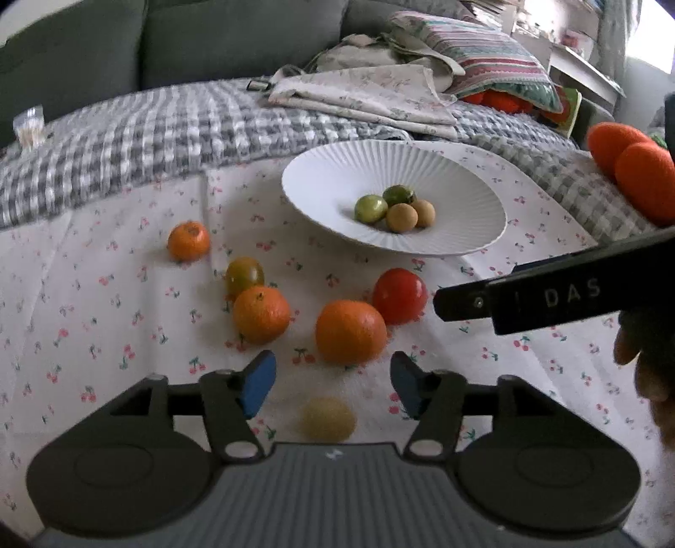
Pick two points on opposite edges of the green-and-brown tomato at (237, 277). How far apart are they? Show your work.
True span ≈ 2.9 cm
Edge pixels: (225, 285), (260, 265)
Span in the image = sqrt((260 - 225)^2 + (285 - 265)^2) = 40 px
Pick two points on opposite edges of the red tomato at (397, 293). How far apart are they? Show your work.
True span ≈ 3.9 cm
Edge pixels: (383, 273), (416, 319)
Span in the image = sqrt((416 - 383)^2 + (319 - 273)^2) = 57 px
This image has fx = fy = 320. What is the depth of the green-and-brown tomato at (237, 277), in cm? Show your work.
Depth = focal length * true span / span in the image = 320 * 2.9 / 40 = 23.2 cm
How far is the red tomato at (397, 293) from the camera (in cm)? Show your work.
Depth = focal length * true span / span in the image = 320 * 3.9 / 57 = 21.9 cm
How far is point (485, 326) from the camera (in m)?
0.217
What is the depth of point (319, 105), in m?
0.417
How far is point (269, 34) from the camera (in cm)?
64.6
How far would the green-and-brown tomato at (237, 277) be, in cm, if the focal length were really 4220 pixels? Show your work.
Depth = focal length * true span / span in the image = 4220 * 2.9 / 40 = 305.9 cm
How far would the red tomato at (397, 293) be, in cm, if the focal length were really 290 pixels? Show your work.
Depth = focal length * true span / span in the image = 290 * 3.9 / 57 = 19.8 cm
